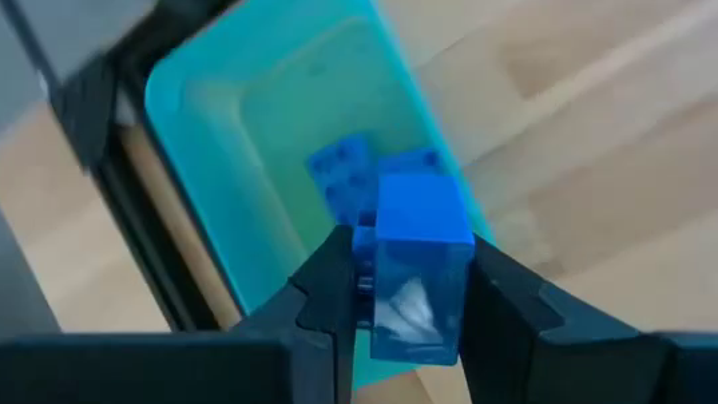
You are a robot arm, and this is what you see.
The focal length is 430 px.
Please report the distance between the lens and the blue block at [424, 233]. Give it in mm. approx. 85 mm
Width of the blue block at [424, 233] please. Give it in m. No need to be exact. approx. 0.02 m
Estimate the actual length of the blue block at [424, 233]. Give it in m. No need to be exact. approx. 0.04 m
